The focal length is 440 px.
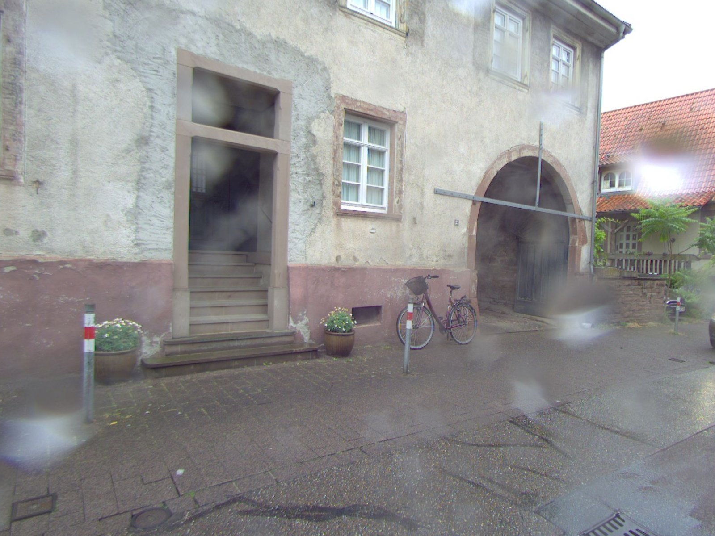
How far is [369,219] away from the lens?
709cm

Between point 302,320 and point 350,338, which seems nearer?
point 302,320

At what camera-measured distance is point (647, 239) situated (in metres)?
18.4

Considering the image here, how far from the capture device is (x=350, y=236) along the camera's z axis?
6.87 metres

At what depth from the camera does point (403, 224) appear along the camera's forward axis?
7.45m

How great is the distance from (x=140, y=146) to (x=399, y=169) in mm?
3874

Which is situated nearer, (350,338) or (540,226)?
(350,338)

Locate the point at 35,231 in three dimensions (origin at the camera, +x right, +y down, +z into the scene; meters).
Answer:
(-3.29, -0.36, 4.75)

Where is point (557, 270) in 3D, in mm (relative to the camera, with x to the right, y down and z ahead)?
(5065, 52, 10832)

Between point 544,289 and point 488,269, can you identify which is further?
point 488,269

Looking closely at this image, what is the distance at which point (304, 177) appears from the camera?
640 centimetres

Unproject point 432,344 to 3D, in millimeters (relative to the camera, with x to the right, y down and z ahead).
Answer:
(1264, 1235, 7292)

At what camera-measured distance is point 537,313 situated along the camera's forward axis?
36.9ft

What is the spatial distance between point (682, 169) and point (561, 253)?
40.0 feet

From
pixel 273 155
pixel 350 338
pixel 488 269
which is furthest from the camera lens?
pixel 488 269

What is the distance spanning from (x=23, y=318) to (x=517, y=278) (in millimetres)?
10509

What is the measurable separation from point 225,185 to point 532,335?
636 centimetres

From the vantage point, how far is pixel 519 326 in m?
9.82

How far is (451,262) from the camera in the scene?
813 cm

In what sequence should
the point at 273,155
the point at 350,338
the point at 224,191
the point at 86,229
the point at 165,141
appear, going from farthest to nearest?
the point at 224,191, the point at 350,338, the point at 273,155, the point at 165,141, the point at 86,229

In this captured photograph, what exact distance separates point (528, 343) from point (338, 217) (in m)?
3.99

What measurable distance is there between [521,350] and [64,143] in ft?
22.3

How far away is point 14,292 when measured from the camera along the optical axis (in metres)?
4.62
